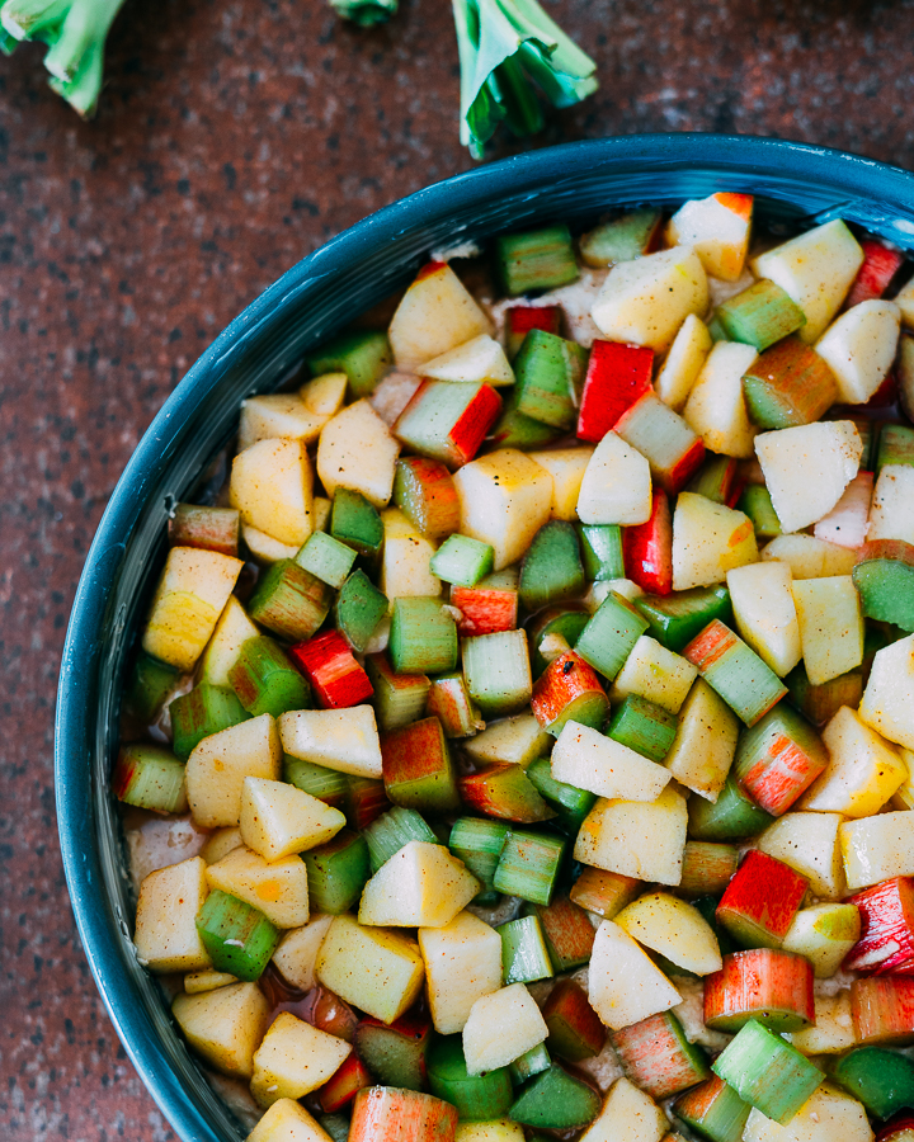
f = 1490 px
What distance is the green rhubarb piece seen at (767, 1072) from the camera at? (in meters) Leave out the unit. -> 0.291
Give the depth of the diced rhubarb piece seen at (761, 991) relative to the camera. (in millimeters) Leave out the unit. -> 294
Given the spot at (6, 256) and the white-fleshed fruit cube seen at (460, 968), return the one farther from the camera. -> spot at (6, 256)
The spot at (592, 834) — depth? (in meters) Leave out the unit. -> 0.305
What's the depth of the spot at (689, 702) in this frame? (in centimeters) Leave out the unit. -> 30.9
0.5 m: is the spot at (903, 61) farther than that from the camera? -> Nope.
